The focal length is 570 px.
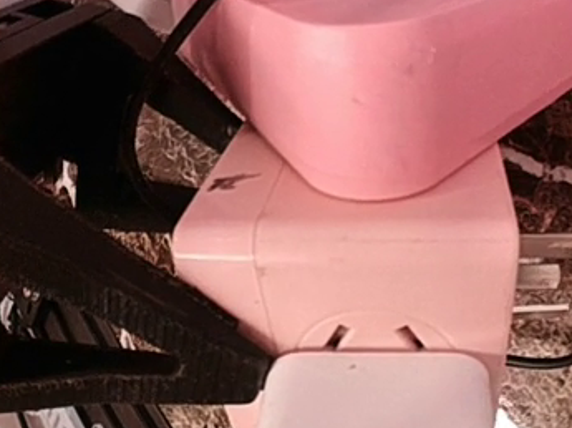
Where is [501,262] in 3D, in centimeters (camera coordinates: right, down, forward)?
(3.4, 0.8, 8.4)

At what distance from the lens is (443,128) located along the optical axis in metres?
0.091

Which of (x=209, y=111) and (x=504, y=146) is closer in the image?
(x=209, y=111)

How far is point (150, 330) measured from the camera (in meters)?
0.097

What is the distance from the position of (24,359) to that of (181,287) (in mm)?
46

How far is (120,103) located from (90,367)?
0.237 ft

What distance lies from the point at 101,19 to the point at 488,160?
0.108 meters

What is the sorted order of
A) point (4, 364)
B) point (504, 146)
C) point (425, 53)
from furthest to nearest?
point (504, 146) > point (4, 364) > point (425, 53)

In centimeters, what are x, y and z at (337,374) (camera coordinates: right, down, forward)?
(0.8, 2.7, 9.2)

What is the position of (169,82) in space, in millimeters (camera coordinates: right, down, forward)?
(-30, -33, 141)

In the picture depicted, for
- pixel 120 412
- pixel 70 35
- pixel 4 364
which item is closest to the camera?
pixel 4 364

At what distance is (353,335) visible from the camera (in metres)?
0.097

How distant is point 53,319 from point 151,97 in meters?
0.294

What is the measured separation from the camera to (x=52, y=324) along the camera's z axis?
388 mm

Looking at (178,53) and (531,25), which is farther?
(178,53)

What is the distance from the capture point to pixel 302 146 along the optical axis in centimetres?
10.0

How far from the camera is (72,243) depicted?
0.091 metres

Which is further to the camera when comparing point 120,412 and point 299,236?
point 120,412

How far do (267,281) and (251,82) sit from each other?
0.044 m

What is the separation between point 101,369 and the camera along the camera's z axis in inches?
4.24

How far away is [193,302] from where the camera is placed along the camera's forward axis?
0.098 m

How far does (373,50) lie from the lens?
0.084 meters

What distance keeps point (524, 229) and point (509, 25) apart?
0.103m
